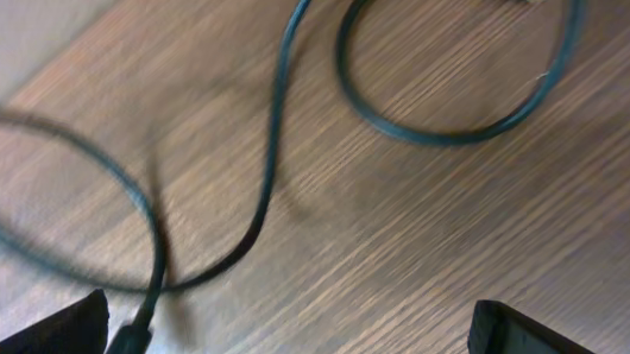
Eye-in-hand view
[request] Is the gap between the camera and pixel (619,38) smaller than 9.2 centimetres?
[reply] No.
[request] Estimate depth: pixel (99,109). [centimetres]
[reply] 22.5 centimetres.
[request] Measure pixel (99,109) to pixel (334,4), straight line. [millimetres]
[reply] 152 millimetres.
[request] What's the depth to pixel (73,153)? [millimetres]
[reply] 220 millimetres.
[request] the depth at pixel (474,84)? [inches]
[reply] 7.4 inches.
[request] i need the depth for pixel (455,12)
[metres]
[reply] 0.199 metres.
